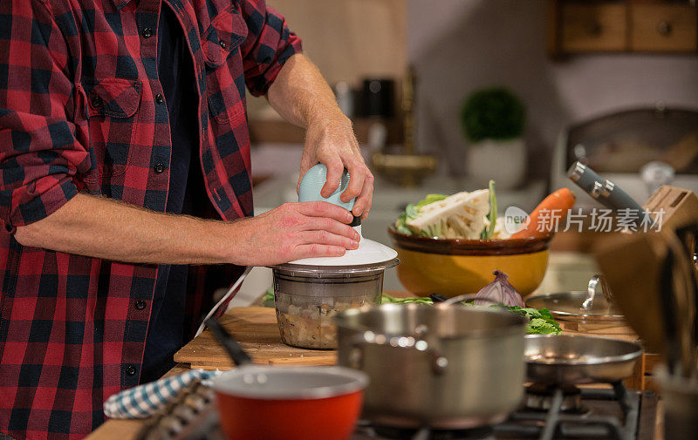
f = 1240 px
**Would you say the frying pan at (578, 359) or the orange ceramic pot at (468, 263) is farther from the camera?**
Depth comparison of the frying pan at (578, 359) and the orange ceramic pot at (468, 263): the farther is the orange ceramic pot.

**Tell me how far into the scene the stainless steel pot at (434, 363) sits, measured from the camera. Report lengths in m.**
The stainless steel pot at (434, 363) has a depth from the camera of 1.32 m.

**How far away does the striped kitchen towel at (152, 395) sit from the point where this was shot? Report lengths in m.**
The camera is separated from the striped kitchen towel at (152, 395) by 1.48 m.

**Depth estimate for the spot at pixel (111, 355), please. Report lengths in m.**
The depth of the spot at pixel (111, 355) is 1.93 m.

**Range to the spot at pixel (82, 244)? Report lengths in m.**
The spot at pixel (82, 244) has a depth from the camera of 1.80 m.

